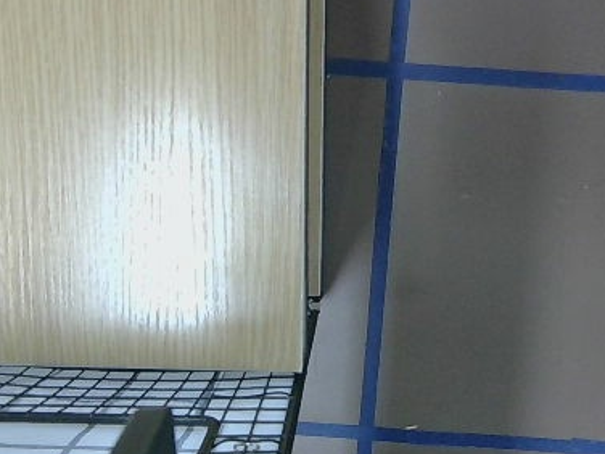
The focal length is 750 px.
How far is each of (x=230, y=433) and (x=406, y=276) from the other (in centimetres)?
15.8

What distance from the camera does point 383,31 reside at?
0.459m

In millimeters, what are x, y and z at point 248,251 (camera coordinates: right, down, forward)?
(-32, 15, 445)

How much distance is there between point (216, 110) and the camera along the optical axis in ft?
1.416

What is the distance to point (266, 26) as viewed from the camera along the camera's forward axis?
434 millimetres

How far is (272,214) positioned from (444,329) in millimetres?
135

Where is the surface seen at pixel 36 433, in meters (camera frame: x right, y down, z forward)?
(-0.138, 0.107, 0.392)

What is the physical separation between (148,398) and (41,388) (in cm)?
6.8

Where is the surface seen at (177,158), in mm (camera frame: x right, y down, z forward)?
(-71, -39, 431)

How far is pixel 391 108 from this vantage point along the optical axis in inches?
18.23

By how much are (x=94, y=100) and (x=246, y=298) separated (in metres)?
0.143

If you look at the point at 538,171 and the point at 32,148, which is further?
the point at 538,171

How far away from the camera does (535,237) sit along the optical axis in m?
0.467

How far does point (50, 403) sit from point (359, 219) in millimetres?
210

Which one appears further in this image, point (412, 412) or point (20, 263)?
point (412, 412)

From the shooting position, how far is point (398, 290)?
474 mm

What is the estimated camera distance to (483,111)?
0.462 m

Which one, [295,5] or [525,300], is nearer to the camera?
[295,5]

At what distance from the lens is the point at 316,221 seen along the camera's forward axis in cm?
45.2

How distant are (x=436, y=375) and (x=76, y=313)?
0.745 feet

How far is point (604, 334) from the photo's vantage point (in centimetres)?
47.0
